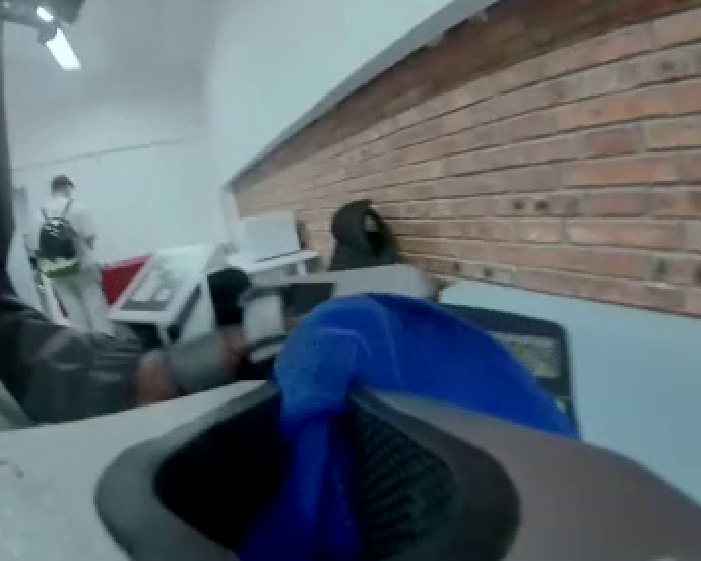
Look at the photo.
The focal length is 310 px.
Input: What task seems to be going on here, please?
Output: Handling a soft blue item
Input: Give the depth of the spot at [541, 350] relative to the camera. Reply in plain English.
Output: The range from the camera to the spot at [541, 350] is 0.5 ft.
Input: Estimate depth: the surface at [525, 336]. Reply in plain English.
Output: The surface at [525, 336] is at a depth of 0.5 ft.
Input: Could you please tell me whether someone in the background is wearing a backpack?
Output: Yes, on the left.
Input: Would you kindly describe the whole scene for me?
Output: A soft blue item is in front of the camera, by a dark opening in a grey gripper. Behind it is a room with white walls, a brick section on the right and some tables. A person in light clothing stands at the left, and someone in a dark hood is near the bricks.
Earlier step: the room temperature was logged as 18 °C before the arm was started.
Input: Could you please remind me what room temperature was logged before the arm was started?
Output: The room temperature was logged as 18 °C.
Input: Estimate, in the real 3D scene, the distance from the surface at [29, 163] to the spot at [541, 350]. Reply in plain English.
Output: Going straight from the surface at [29, 163] to the spot at [541, 350] covers 14.3 ft.
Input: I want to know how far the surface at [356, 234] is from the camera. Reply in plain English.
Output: The distance between the camera and the surface at [356, 234] comes out to 3.4 ft.
